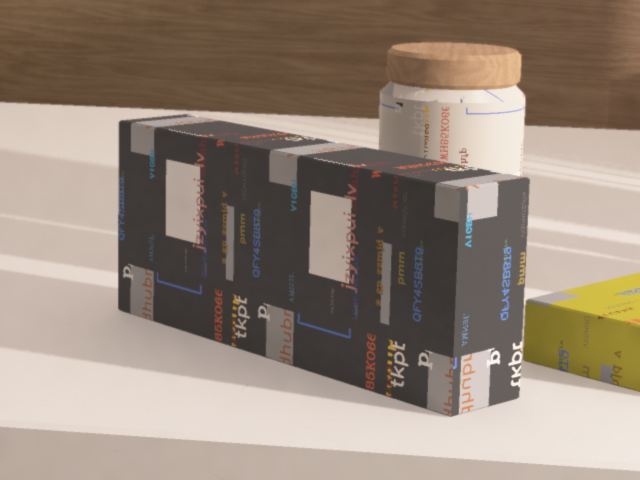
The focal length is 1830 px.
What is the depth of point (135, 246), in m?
0.799
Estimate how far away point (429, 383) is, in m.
0.676
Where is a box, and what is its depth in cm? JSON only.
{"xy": [327, 257], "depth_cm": 70.9}
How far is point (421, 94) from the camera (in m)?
0.794
